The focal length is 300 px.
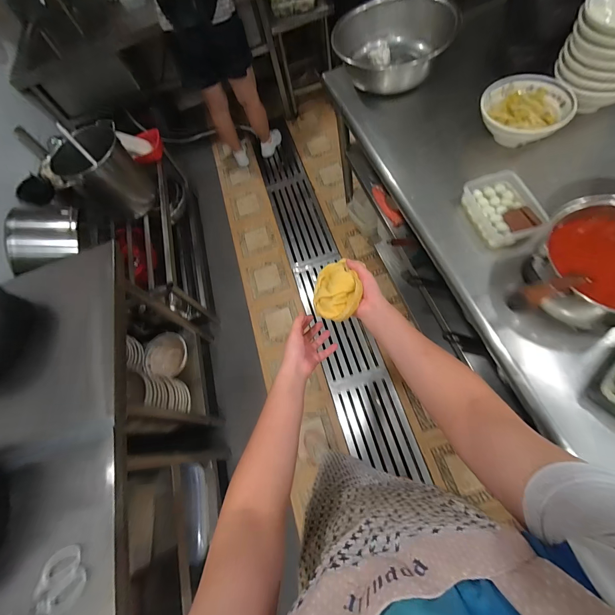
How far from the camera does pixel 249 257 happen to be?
1.87 m

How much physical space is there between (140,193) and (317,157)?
122.8cm

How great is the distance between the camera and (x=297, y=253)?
1808mm

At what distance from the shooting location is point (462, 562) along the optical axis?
21.9 centimetres

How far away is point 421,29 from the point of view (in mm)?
988

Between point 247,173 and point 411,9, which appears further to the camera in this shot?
point 247,173

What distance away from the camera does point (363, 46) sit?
1050 mm

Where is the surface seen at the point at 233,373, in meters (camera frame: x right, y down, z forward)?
(-0.402, 0.355, 1.614)

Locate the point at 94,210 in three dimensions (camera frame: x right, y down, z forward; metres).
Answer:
(-1.037, -0.472, 1.457)

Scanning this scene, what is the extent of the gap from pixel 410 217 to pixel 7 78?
7.066ft

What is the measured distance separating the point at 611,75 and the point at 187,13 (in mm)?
1626

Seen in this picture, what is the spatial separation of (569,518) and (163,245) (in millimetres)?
1574

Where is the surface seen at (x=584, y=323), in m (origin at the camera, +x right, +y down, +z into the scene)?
(0.558, 0.032, 0.603)

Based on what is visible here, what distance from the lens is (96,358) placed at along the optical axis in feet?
2.81

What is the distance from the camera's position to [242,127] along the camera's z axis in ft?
7.18

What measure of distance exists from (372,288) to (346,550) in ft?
1.23

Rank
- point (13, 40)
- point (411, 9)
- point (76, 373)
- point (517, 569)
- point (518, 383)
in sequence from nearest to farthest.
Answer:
point (517, 569) → point (518, 383) → point (76, 373) → point (411, 9) → point (13, 40)

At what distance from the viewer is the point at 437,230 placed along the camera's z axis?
79.6cm

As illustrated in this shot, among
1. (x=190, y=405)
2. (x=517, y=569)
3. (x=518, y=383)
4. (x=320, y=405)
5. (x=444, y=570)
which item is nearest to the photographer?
(x=517, y=569)

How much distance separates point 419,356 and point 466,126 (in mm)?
900

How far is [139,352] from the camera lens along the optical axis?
1406mm

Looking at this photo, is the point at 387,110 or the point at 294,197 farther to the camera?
the point at 294,197

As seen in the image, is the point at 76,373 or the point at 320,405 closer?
the point at 76,373
